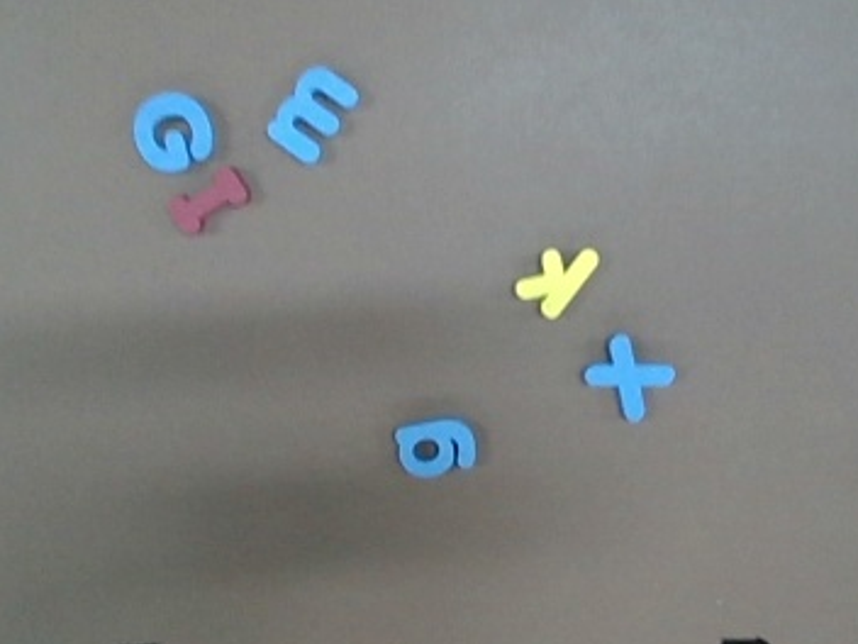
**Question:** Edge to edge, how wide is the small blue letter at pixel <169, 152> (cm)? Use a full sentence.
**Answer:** Measured across, the small blue letter at pixel <169, 152> comes to 3.2 centimetres.

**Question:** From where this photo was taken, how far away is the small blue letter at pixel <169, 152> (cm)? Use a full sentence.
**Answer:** The camera depth at the small blue letter at pixel <169, 152> is 38.5 centimetres.

